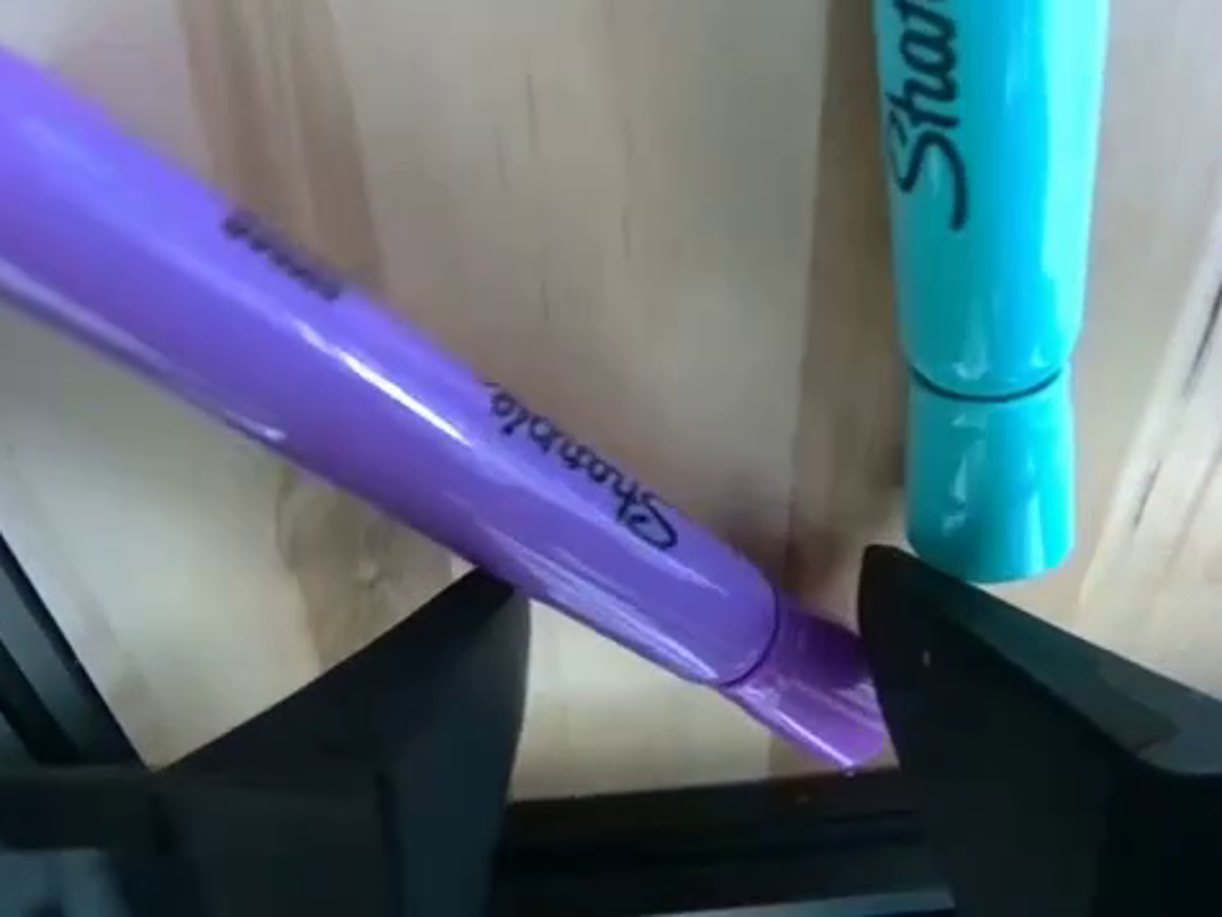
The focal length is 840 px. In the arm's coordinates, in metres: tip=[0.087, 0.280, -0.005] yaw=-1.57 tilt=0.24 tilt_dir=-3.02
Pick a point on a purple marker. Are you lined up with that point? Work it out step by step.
Purple marker: at (39, 206)
Where the gripper would land: (713, 588)
Gap right in the image ≈ -0.059 m
Gap up in the image ≈ 0.055 m
Image right, in the arm's axes = (cos(yaw), sin(yaw)) = (cos(-1.57), sin(-1.57)) = (0.001, -1.000)
Image up, in the arm's axes = (-sin(yaw), cos(yaw)) = (1.000, 0.001)
Move = gap right × image right + gap up × image up = -0.059 × (0.001, -1.000) + 0.055 × (1.000, 0.001) = (0.055, 0.059) m
Goal = tip + move = (0.087, 0.280) + (0.055, 0.059) = (0.142, 0.339) m
Distance to move = √(0.055² + 0.059²) = 0.081 m
Lined up (within 0.02 m)? 0.081 ≥ 0.02, so no
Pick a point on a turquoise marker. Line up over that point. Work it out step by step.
Turquoise marker: at (987, 55)
Where the gripper would land: (713, 588)
Gap right in the image ≈ 0.016 m
Gap up in the image ≈ 0.065 m
Image right, in the arm's axes = (cos(yaw), sin(yaw)) = (cos(-1.57), sin(-1.57)) = (0.001, -1.000)
Image up, in the arm's axes = (-sin(yaw), cos(yaw)) = (1.000, 0.001)
Move = gap right × image right + gap up × image up = 0.016 × (0.001, -1.000) + 0.065 × (1.000, 0.001) = (0.065, -0.016) m
Goal = tip + move = (0.087, 0.280) + (0.065, -0.016) = (0.152, 0.264) m
Distance to move = √(0.065² + (-0.016)²) = 0.067 m
Already lined up (within 0.02 m)? 0.067 ≥ 0.02, so no
